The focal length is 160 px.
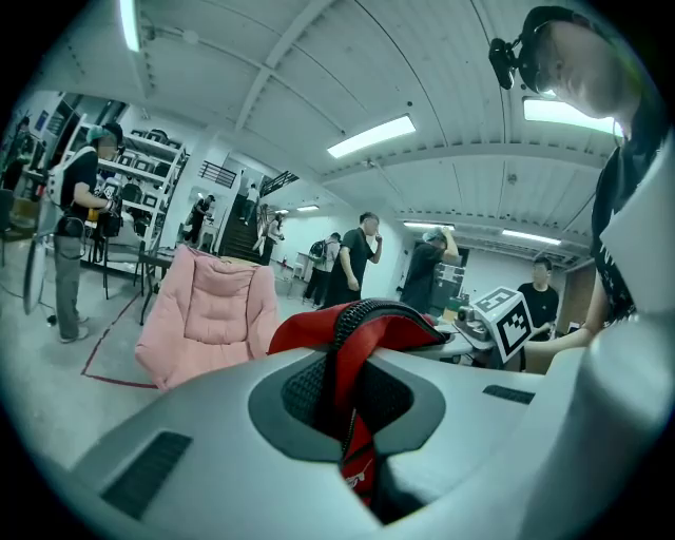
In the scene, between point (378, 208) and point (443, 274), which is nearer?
point (378, 208)

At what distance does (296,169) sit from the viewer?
3.121 meters

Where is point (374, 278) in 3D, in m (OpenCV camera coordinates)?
(0.968, 0.272, 4.098)

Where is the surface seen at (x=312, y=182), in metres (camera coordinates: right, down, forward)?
(-0.596, -2.026, 3.474)

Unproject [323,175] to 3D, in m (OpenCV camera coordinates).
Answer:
(-0.353, -2.239, 3.502)

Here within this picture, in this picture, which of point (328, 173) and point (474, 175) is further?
point (328, 173)

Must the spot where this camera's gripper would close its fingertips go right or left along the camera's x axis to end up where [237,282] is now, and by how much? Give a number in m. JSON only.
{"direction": "left", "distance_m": 0.648}

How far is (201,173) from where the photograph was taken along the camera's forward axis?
328.9 cm

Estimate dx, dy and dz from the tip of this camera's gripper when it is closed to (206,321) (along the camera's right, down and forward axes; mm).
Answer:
(-756, 246, 620)

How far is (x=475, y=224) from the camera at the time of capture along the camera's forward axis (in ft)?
9.451

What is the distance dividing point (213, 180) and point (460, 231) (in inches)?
276.23

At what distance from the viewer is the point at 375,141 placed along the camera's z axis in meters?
1.569

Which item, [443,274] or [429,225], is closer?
[429,225]

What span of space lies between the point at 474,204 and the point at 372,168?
2.164m

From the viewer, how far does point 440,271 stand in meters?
4.543

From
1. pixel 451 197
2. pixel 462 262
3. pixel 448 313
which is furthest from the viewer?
pixel 462 262

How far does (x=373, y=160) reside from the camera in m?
2.257

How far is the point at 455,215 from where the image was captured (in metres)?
3.183

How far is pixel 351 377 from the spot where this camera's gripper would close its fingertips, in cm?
2.9

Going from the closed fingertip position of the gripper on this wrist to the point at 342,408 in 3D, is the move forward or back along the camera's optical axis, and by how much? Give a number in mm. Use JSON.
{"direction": "back", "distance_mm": 27}

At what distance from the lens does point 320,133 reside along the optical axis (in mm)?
2102

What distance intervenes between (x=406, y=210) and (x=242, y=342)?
4437mm

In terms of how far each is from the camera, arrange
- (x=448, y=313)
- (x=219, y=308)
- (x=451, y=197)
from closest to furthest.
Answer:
(x=219, y=308)
(x=448, y=313)
(x=451, y=197)

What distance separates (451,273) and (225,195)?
7202 mm

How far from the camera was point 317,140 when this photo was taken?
2.294 meters

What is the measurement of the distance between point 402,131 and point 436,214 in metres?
2.838

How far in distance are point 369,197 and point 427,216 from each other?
61.59 inches
